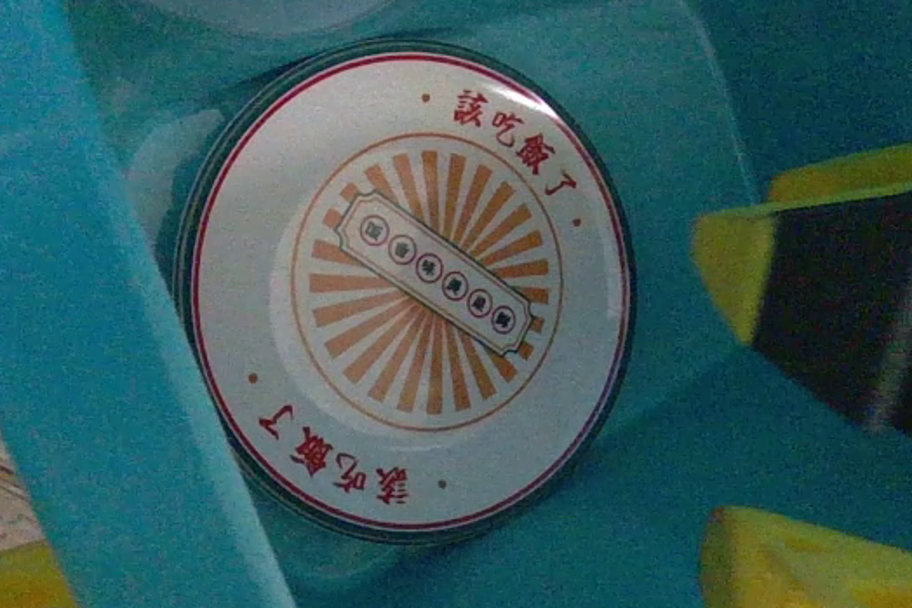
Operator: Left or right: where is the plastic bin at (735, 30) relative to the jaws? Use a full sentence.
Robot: To center on the plastic bin, the arm must translate right.
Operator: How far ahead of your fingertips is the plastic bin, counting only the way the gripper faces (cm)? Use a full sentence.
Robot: The axial distance from the jaws to the plastic bin is 28.2 centimeters.
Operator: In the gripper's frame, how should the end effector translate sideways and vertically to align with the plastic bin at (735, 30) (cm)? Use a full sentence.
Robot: To center the plastic bin at (735, 30) on the tool axis, the gripper moves 13.1 centimeters to the right and 3.7 centimeters up.
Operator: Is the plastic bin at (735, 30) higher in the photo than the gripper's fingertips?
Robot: Yes.
